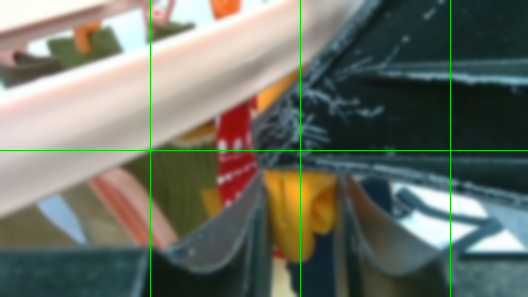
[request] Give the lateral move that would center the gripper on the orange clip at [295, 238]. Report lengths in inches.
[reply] left 0.1
